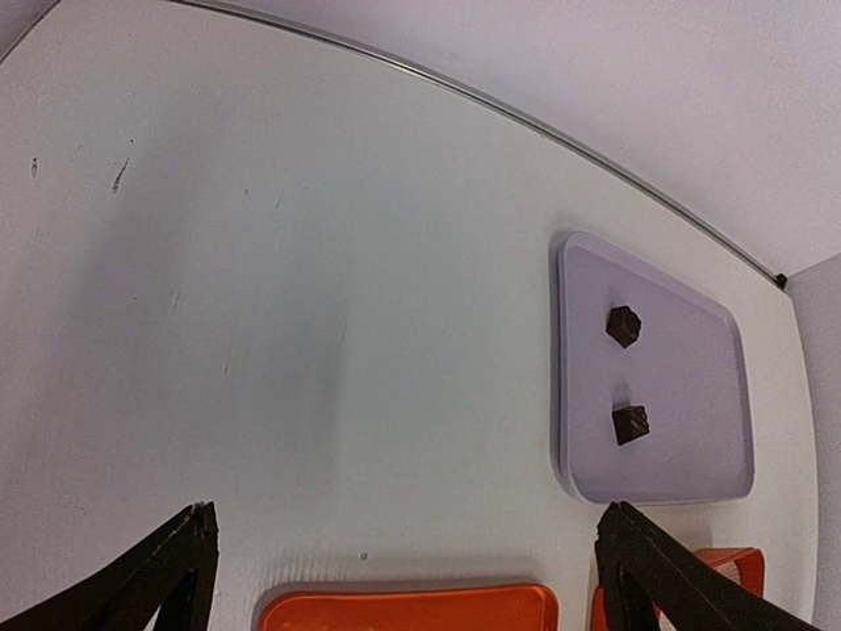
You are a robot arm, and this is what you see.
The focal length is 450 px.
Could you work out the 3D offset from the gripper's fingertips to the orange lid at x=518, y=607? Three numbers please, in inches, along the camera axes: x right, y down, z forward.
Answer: (2.7, 5.3, 5.4)
